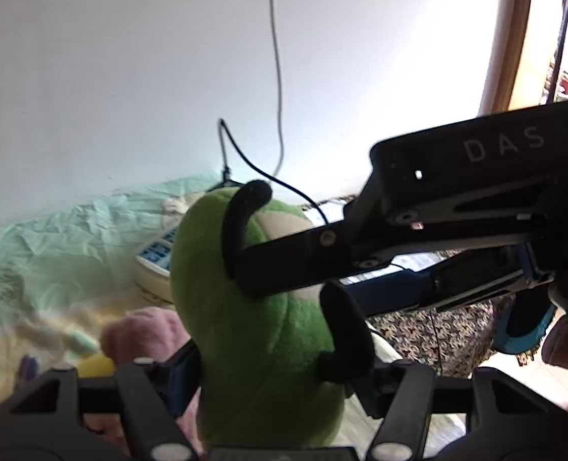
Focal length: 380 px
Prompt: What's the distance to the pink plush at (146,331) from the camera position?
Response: About 22 centimetres.

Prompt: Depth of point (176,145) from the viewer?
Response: About 63 centimetres.

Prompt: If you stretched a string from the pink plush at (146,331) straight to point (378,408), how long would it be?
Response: About 17 centimetres.

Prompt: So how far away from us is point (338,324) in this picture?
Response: About 11 centimetres.

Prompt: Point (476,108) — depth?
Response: About 103 centimetres.

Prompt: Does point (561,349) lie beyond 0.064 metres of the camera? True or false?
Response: True.

